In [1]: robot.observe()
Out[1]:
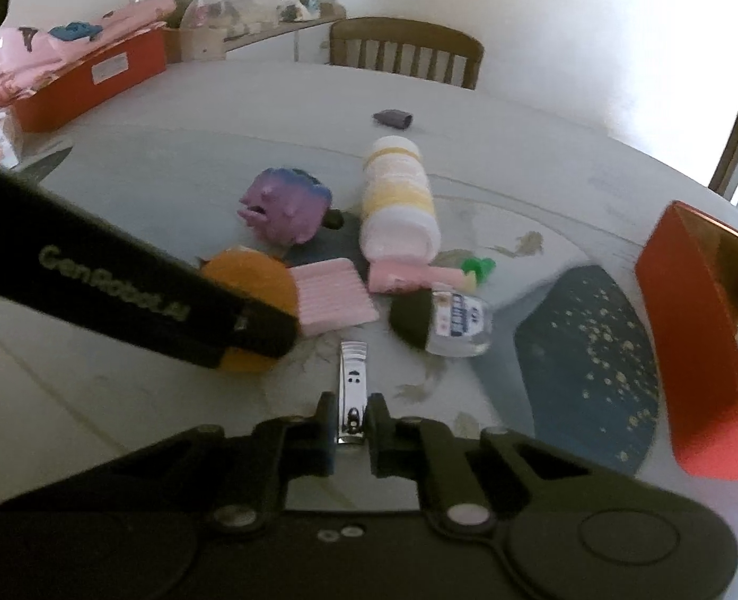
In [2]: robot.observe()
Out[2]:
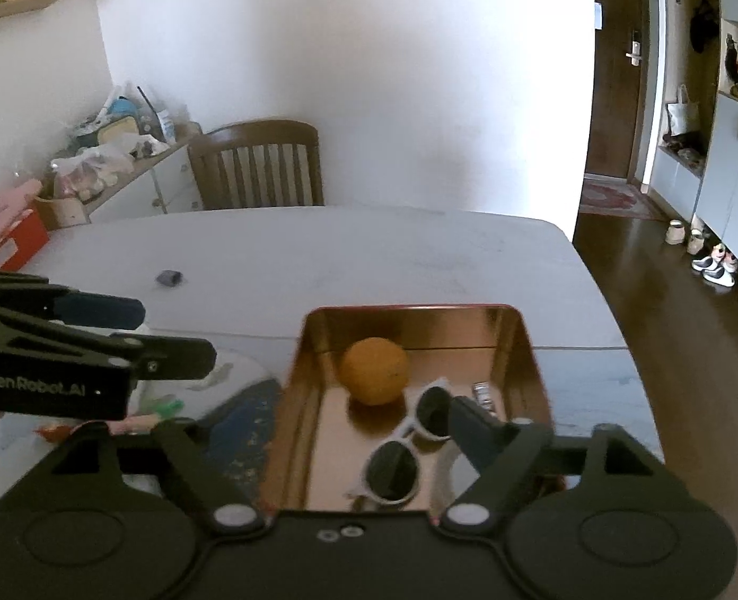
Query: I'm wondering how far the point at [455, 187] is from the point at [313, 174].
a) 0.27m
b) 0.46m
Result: b
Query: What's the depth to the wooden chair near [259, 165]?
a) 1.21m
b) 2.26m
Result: a
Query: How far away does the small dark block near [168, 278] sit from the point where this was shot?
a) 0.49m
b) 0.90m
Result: a
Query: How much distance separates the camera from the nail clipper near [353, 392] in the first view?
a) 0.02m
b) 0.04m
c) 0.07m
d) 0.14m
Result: d
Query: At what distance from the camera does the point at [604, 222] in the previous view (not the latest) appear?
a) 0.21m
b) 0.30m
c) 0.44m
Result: b
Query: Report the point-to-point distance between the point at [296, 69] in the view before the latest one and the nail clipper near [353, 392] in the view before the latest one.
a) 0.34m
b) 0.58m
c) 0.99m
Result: b
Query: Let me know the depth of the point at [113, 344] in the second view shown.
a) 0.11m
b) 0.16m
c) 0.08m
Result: a
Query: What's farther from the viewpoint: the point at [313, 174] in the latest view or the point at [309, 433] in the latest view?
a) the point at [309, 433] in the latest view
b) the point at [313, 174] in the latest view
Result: b
